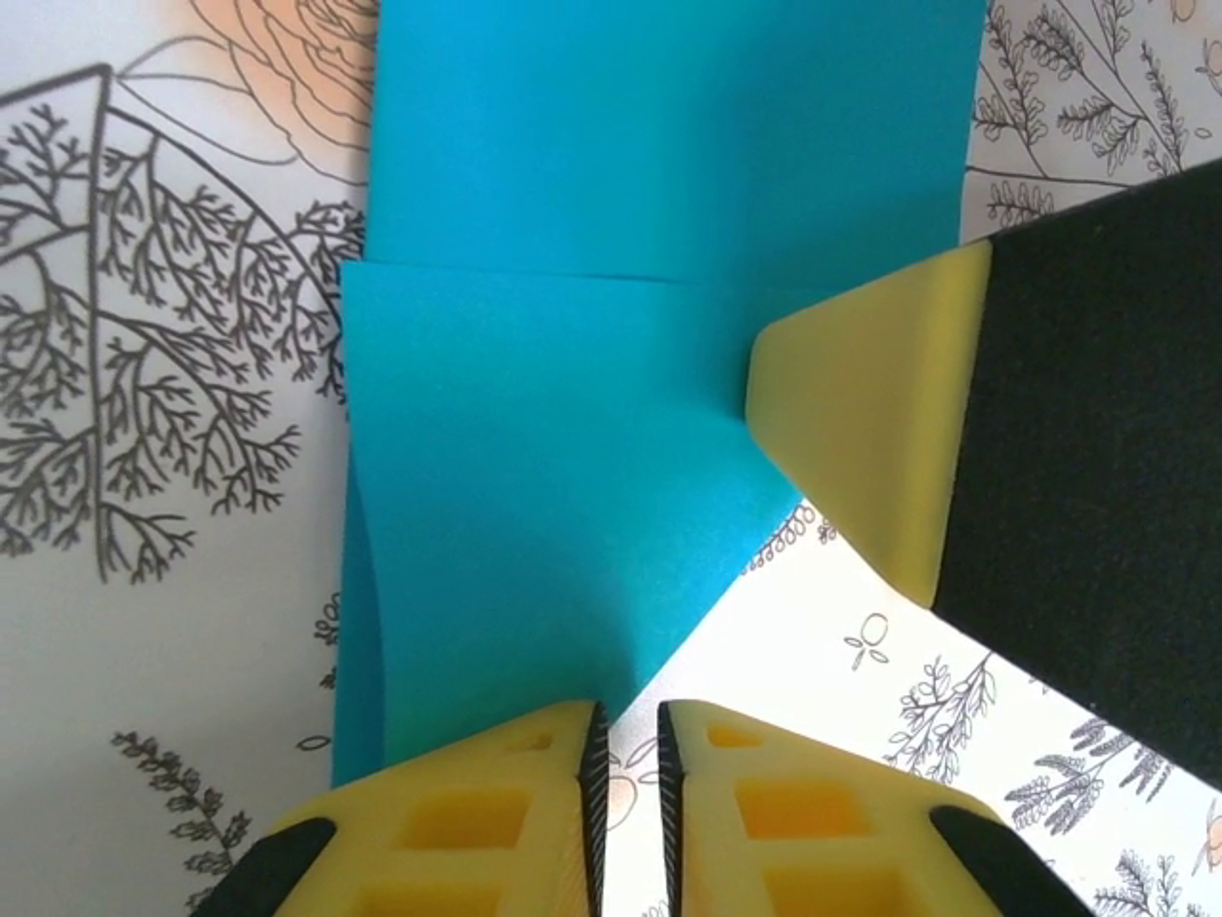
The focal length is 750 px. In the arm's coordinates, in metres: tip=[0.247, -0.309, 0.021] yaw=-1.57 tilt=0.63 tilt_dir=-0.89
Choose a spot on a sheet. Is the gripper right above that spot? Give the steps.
Sheet: at (573, 287)
Spot straight below the gripper: (608, 714)
Gap right in the picture ≈ -0.005 m
Gap up in the picture ≈ 0.056 m
Picture right, in the arm's axes = (cos(yaw), sin(yaw)) = (cos(-1.57), sin(-1.57)) = (0.001, -1.000)
Picture up, in the arm's axes = (-sin(yaw), cos(yaw)) = (1.000, 0.001)
Move = gap right · picture right + gap up · picture up = -0.005 · (0.001, -1.000) + 0.056 · (1.000, 0.001) = (0.056, 0.005) m
Goal = tip + move = (0.247, -0.309) + (0.056, 0.005) = (0.303, -0.304) m
Distance to move = √(0.056² + 0.005²) = 0.056 m
Lined up (within 0.02 m)? 0.056 ≥ 0.02, so no
